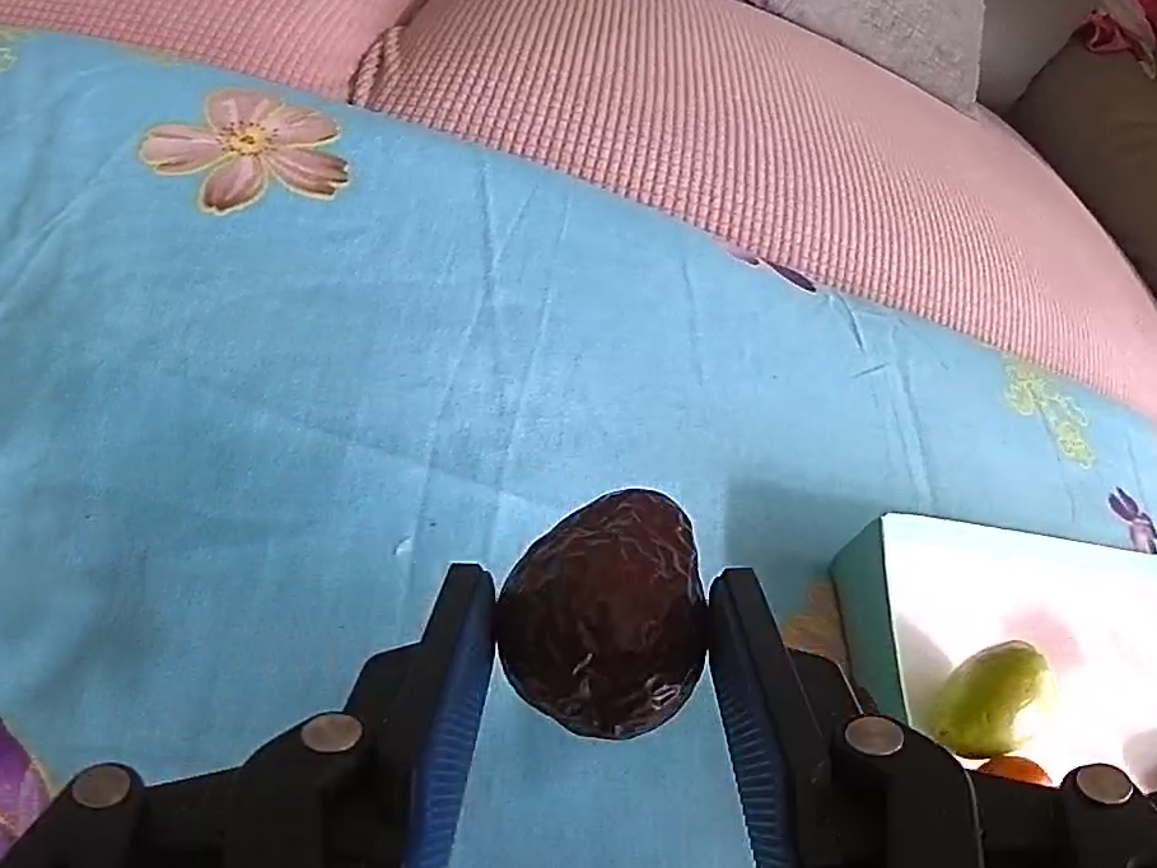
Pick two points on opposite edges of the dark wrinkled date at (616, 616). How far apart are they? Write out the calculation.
Physical size ≈ 3.1 cm
Edges: (498, 639), (704, 599)
Size in pixels = √((704 − 498)² + (639 − 599)²) = 210 px
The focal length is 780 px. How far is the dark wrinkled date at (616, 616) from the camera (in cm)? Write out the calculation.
Depth = focal length × physical size / size in pixels = 780 × 3.1 / 210 = 11.5 cm
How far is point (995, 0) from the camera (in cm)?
81.4
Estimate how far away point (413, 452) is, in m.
0.23
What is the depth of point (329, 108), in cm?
32.1
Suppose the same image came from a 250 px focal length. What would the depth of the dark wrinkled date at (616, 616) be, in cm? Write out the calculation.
Depth = focal length × physical size / size in pixels = 250 × 3.1 / 210 = 3.7 cm
